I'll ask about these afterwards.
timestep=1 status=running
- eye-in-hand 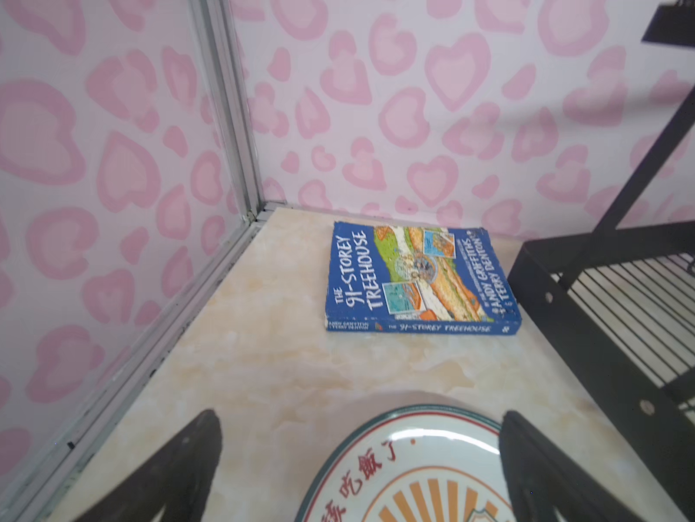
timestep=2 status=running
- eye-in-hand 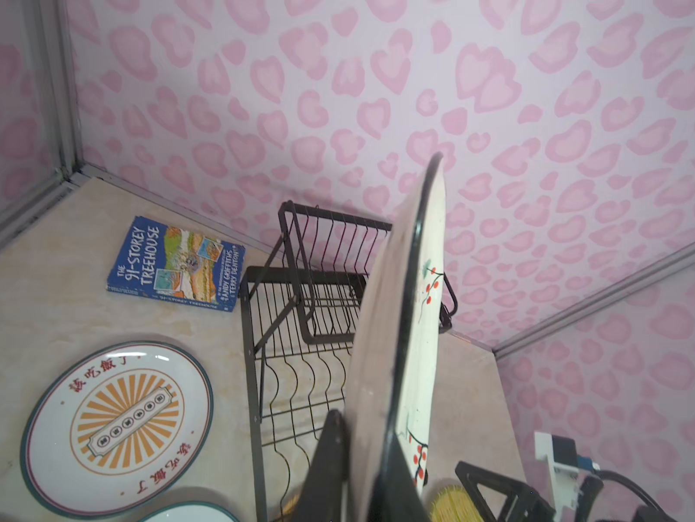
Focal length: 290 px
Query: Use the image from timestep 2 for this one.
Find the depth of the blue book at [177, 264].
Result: I'd estimate 54.0 cm.
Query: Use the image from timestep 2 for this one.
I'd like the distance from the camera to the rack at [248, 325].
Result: Maybe 53.9 cm.
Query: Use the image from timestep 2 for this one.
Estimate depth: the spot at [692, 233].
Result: It's about 59.7 cm away.
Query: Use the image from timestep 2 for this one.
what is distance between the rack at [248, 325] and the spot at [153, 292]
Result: roughly 16.1 cm
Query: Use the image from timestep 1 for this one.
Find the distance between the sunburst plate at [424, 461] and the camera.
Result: Estimated at 21.0 cm.
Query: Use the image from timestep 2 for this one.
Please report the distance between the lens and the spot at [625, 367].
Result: Maybe 65.8 cm.
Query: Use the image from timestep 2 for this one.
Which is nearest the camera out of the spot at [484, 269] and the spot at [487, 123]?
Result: The spot at [487, 123] is nearer.
